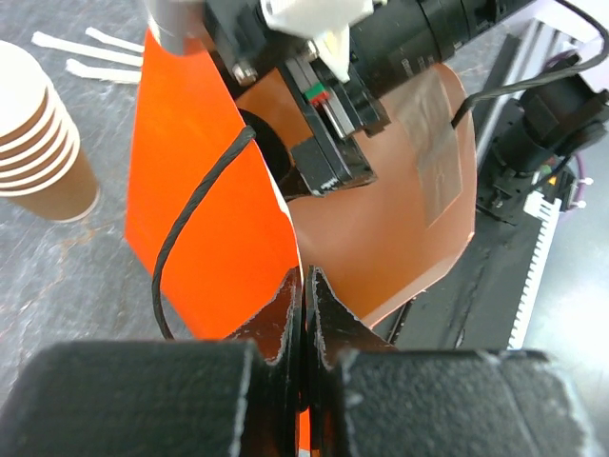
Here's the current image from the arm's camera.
Tell me: pixel 488,87 or pixel 351,338, which is nearer the camera? Use a full sentence. -> Pixel 488,87 and pixel 351,338 differ in depth, and the closer of them is pixel 351,338.
Tell me: pixel 580,384 or pixel 470,162, which is nearer the camera? Use a full sentence. -> Pixel 580,384 and pixel 470,162 differ in depth, and the closer of them is pixel 470,162.
Tell me: pixel 105,132 or pixel 60,145, which is nearer the camera? Use a full sentence. -> Pixel 105,132 and pixel 60,145 differ in depth, and the closer of them is pixel 60,145.
What's the depth to pixel 525,290? Use a full sentence. -> Looking through the camera, pixel 525,290 is about 429 mm away.
Between pixel 580,384 and pixel 105,132, what's the distance? Use a full sentence. -> The 3D distance between pixel 580,384 and pixel 105,132 comes to 594 mm.
How much is the distance from pixel 351,338 to pixel 525,290? Use a full sentence. -> Taking depth into account, pixel 351,338 and pixel 525,290 are 425 mm apart.
